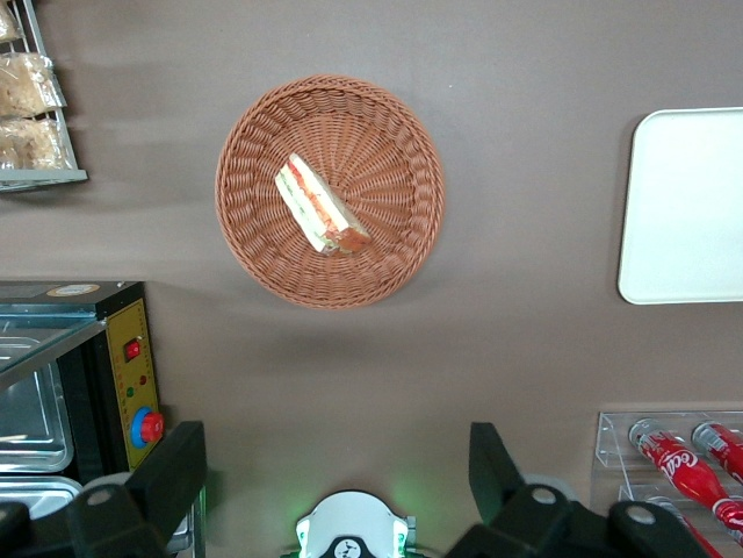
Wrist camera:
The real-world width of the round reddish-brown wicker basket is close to 29.1 centimeters.
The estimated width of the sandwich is 5.5 centimeters.
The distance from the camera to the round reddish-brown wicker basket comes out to 61.8 centimeters.
